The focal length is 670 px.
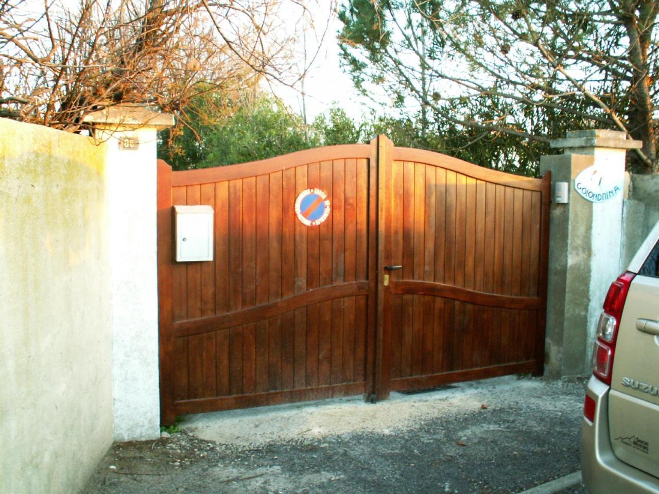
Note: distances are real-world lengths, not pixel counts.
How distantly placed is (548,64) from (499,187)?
258cm

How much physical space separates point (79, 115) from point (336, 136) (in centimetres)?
765

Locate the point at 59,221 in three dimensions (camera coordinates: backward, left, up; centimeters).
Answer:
(-355, 142, 14)

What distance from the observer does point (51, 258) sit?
3418 millimetres

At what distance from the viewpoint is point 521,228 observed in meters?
6.34

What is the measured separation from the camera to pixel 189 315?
4.96 metres

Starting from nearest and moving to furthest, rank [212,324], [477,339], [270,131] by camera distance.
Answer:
[212,324]
[477,339]
[270,131]

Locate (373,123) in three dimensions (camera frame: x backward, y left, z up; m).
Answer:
(-11.17, -0.73, 2.04)

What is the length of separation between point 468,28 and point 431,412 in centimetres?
474

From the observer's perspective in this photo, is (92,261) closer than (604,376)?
No

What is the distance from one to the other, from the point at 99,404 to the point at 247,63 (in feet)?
8.25

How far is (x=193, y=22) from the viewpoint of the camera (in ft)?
16.3

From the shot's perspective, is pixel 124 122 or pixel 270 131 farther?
pixel 270 131

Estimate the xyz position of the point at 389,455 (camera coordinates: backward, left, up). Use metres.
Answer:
(-4.62, -0.41, -1.43)

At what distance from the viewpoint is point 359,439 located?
4.89m

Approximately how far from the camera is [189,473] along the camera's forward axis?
4.26 metres

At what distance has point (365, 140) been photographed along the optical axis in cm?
1148

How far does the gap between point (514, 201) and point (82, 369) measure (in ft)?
13.5

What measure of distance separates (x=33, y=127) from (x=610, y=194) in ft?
17.3

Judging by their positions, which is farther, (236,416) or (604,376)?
(236,416)

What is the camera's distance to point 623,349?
3012mm

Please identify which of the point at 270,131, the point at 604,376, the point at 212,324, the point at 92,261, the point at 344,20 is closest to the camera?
the point at 604,376

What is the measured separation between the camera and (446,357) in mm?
6051
